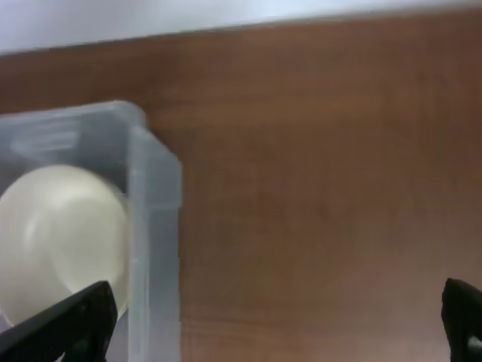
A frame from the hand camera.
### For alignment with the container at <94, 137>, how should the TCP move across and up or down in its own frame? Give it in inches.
Left 7.9 inches / down 1.4 inches

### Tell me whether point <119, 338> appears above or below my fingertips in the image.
Below

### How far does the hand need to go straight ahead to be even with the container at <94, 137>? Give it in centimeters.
27.8 centimeters

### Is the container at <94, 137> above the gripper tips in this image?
Yes

